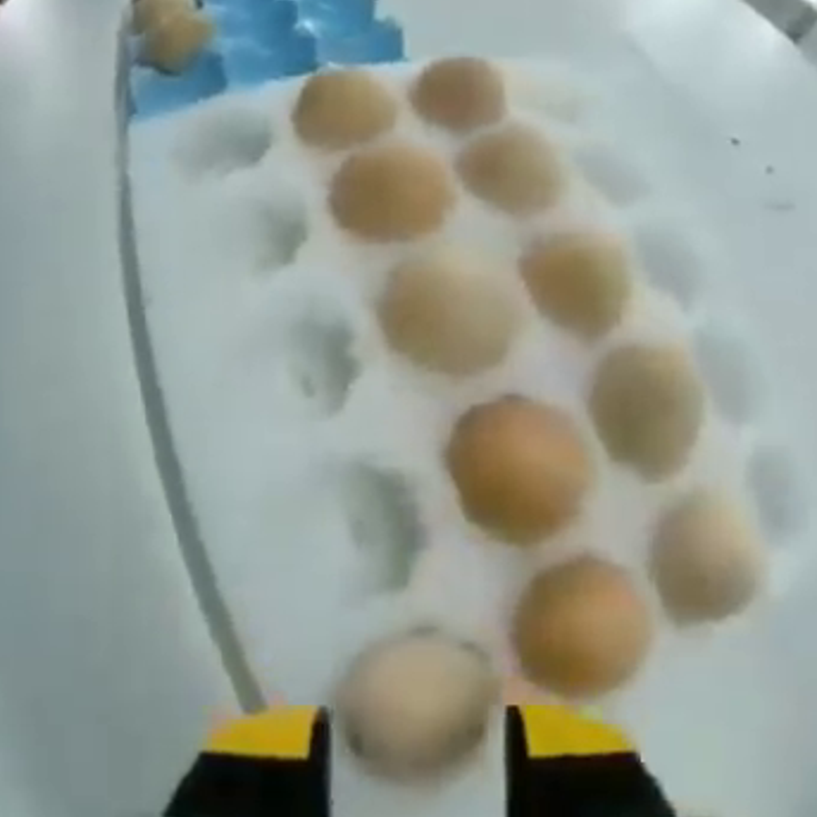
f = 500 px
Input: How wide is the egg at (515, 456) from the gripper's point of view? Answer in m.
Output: 0.037 m
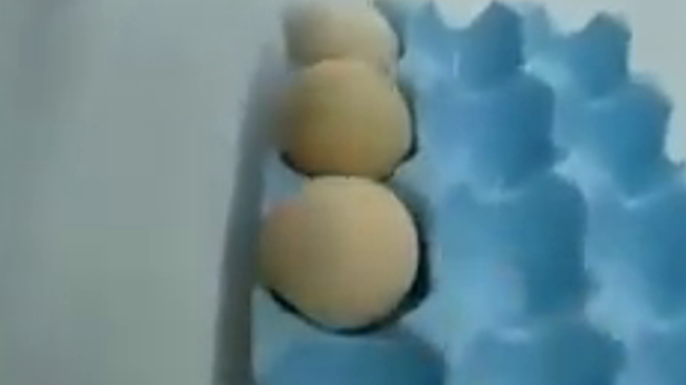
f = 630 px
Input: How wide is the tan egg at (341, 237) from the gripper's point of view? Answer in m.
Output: 0.040 m
